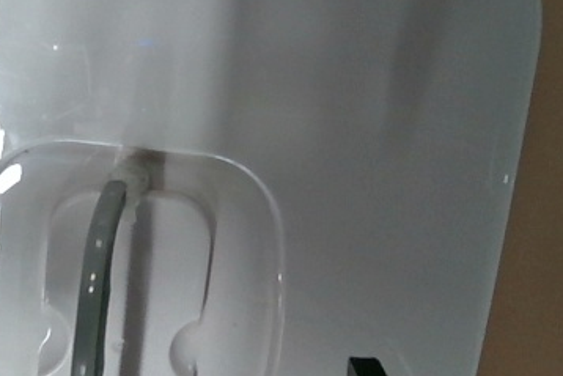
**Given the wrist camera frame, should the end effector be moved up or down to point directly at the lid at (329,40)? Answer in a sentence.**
Shift up.

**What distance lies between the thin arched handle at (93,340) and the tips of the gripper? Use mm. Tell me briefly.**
My estimate: 40 mm.

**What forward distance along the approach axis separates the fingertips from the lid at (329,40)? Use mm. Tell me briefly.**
48 mm.

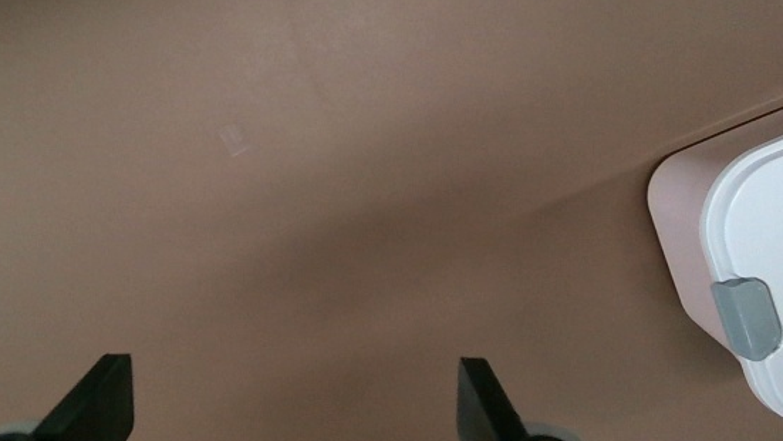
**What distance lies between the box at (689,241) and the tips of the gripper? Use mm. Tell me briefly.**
My estimate: 425 mm.

